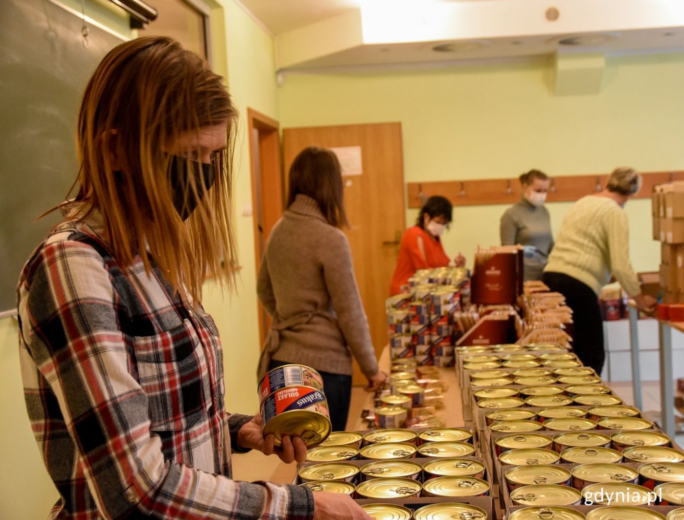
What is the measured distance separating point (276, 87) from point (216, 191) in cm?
504

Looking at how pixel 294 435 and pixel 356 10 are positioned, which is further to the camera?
pixel 356 10

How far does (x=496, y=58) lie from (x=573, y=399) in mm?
4862

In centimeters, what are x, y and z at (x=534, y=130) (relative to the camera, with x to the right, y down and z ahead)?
(170, -115, 587)

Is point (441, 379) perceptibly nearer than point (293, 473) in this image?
Yes

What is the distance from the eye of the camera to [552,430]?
133 centimetres

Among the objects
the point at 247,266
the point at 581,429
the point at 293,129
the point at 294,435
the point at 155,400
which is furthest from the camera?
the point at 293,129

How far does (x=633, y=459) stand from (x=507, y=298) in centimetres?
187

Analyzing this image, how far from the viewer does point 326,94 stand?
5.94m

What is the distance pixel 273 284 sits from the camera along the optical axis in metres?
2.62

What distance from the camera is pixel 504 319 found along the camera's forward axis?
2.62 metres

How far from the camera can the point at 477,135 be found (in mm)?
5906

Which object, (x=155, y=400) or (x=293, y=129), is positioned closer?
(x=155, y=400)

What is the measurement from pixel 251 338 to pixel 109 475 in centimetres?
395

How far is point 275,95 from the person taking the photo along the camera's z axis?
5.82 m

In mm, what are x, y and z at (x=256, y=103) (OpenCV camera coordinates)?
(-655, -1196, 5070)

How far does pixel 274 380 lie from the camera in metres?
1.11

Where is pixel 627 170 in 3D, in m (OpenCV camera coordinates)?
(1.63, -0.51, 3.80)

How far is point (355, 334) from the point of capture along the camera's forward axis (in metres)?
2.54

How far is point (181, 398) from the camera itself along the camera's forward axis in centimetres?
91

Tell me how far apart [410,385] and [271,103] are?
383 centimetres

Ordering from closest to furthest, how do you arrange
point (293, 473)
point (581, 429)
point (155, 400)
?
point (155, 400) < point (581, 429) < point (293, 473)

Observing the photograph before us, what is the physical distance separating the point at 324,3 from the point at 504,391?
3933 mm
